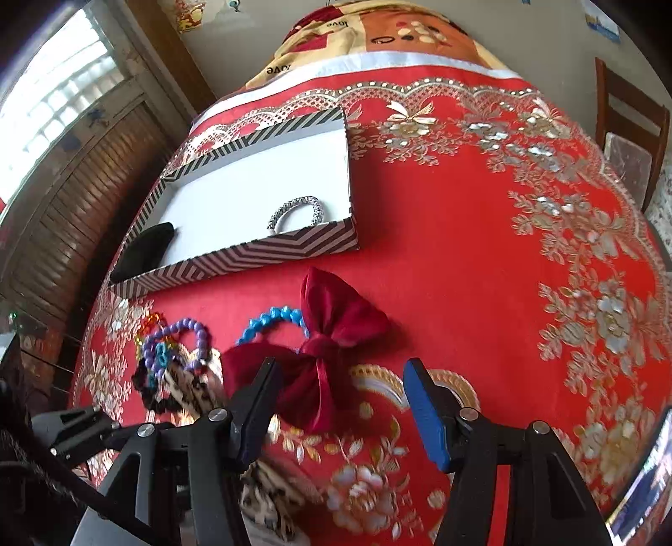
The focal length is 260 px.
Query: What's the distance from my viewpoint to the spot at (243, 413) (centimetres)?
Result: 7.7cm.
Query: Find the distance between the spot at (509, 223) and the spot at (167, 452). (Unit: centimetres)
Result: 25.7cm.
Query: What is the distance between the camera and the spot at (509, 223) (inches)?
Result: 7.0in.
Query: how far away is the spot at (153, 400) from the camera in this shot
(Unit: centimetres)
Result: 17.2cm.
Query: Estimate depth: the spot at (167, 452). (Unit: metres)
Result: 0.058m.
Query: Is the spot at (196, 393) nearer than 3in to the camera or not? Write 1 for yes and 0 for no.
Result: 0
